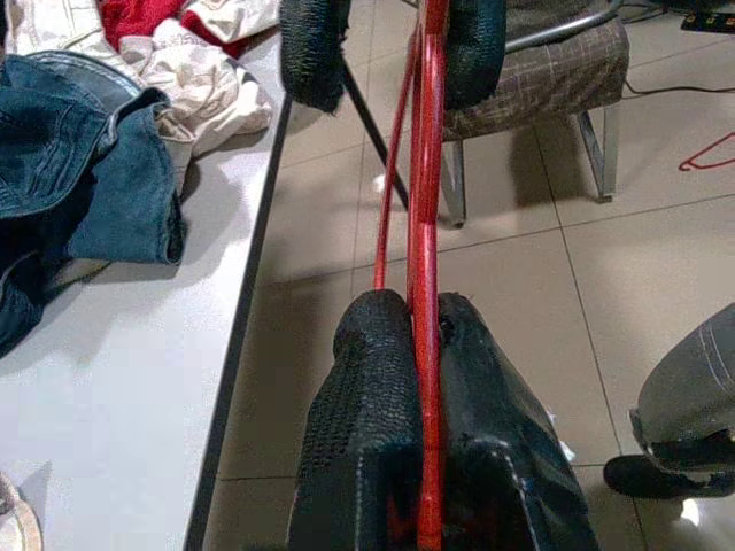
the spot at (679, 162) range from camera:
1.134 m
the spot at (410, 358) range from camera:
0.068 m
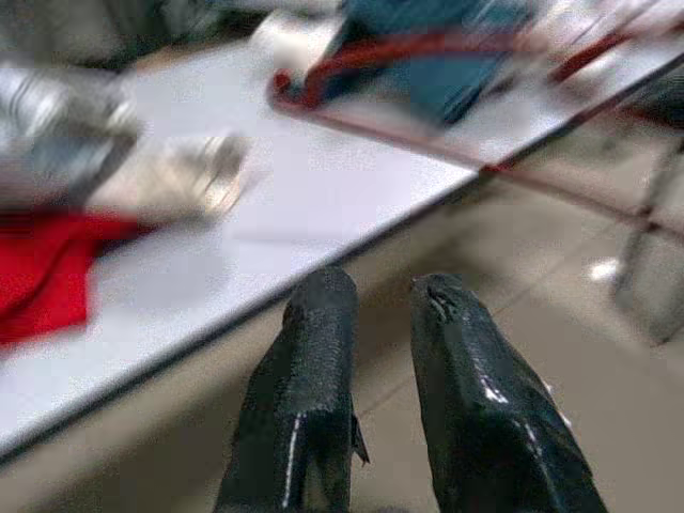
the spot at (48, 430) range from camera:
0.228 m
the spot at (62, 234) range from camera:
0.303 m
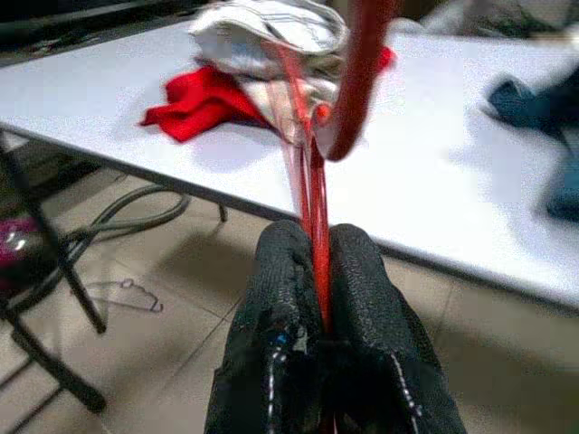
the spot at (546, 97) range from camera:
0.359 m
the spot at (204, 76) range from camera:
0.454 m
